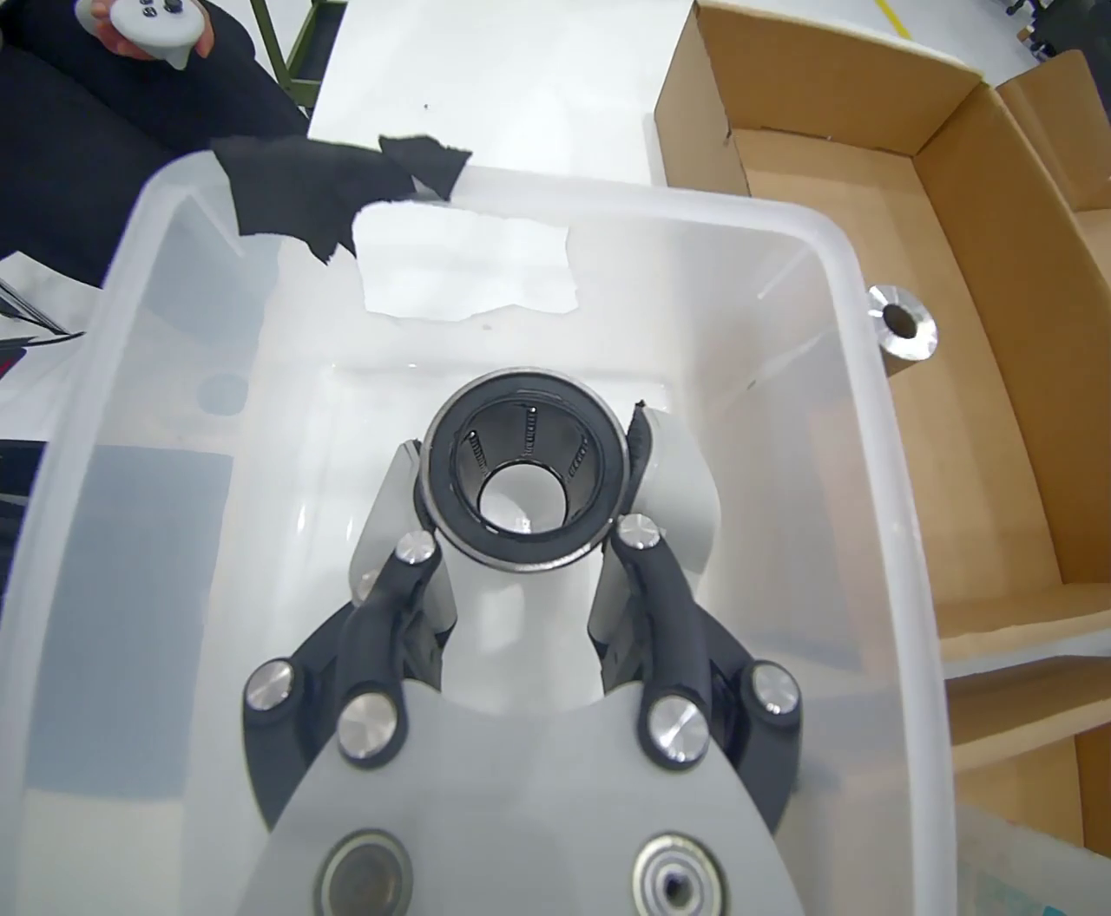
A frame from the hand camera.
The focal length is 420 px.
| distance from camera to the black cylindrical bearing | 113 millimeters |
